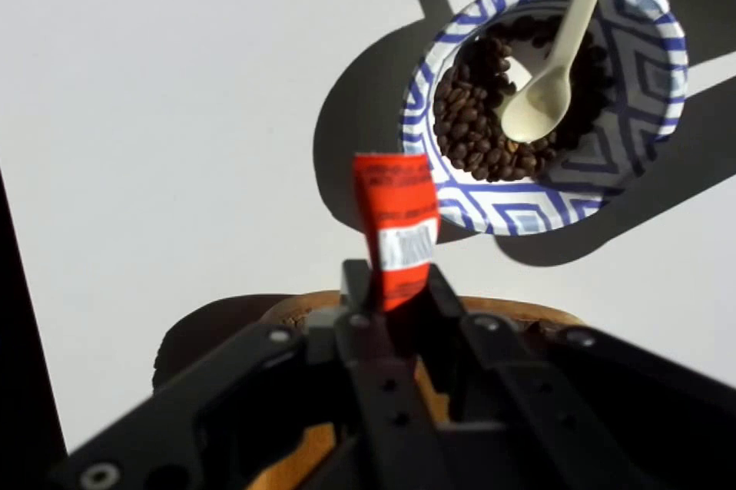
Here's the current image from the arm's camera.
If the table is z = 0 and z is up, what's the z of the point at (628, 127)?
2.4 cm
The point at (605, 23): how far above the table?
1.6 cm
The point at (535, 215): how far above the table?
3.2 cm
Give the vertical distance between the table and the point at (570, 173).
1.6 cm
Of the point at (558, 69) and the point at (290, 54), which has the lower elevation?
The point at (290, 54)
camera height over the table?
31.9 cm
